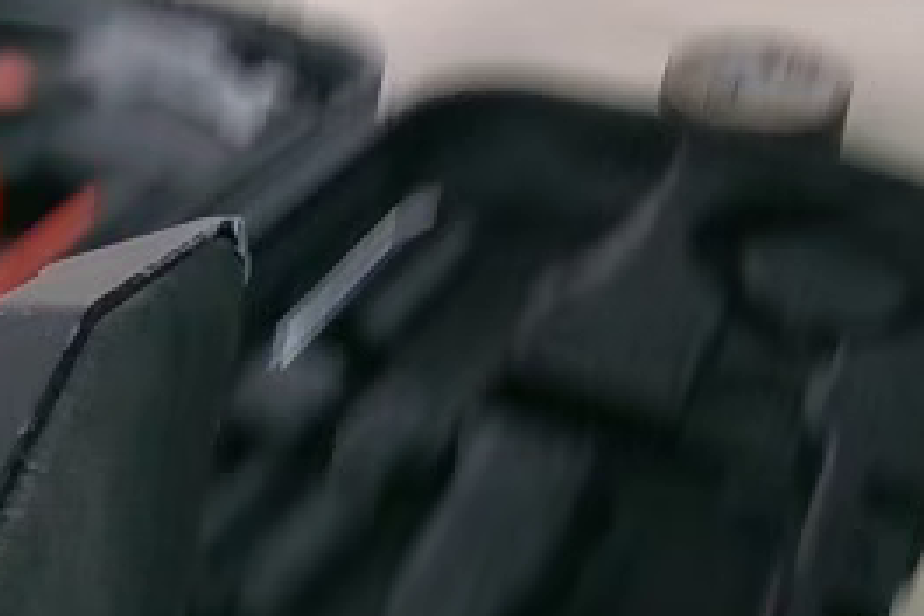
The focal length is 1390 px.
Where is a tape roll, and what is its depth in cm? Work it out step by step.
Position in the image: (743, 85)
Opposite edges: (668, 72), (848, 98)
Apparent size = sqrt((848 - 668)**2 + (98 - 72)**2) = 182 px
True size ~ 5.0 cm
Depth = focal length * true size / apparent size = 1390 * 5.0 / 182 = 38.2 cm
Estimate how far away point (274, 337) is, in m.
0.261
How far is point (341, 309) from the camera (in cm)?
27.2
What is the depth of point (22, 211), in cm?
29.8
